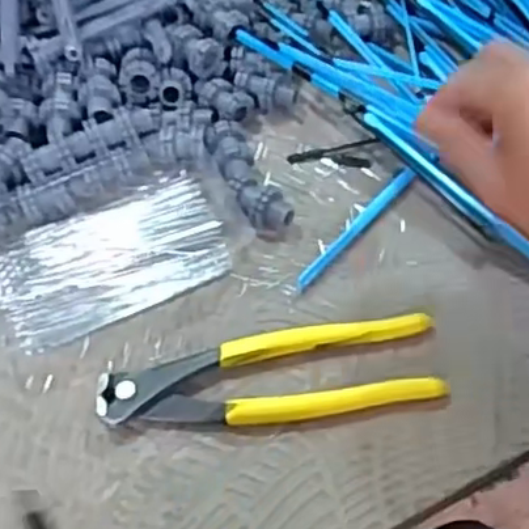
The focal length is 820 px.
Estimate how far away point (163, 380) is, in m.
0.40
